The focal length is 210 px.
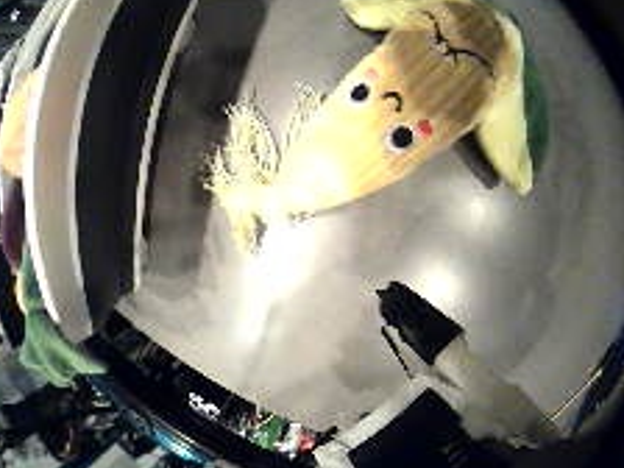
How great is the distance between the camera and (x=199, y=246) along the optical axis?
16.6 centimetres

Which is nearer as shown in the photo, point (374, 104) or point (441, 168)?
point (374, 104)

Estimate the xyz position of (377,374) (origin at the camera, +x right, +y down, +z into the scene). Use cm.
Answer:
(6.3, 12.0, 16.0)

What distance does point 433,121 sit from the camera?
0.248 ft

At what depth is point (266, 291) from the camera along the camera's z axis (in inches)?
6.41

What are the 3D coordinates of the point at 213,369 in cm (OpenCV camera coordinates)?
(-10.9, 15.9, 19.6)

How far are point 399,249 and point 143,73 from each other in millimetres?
215

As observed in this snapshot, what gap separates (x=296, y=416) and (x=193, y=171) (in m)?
0.278

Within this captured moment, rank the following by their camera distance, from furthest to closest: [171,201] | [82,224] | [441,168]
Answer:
[171,201]
[441,168]
[82,224]

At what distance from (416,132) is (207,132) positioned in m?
0.146

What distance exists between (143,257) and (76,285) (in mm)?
114

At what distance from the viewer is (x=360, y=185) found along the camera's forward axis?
100mm

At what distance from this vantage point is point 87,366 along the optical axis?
0.062m

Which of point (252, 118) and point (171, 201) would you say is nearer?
point (252, 118)

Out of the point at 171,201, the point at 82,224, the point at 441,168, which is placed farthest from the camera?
the point at 171,201

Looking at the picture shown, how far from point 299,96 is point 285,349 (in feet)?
0.665

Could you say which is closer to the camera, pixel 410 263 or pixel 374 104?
pixel 374 104

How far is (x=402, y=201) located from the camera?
13.4 centimetres

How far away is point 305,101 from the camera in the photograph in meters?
0.129

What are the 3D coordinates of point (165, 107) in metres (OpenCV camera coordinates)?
(-0.127, -0.121, 0.145)

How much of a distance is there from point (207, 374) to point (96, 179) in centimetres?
24.1

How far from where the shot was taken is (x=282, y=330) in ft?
0.550

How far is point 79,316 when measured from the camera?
0.252 ft
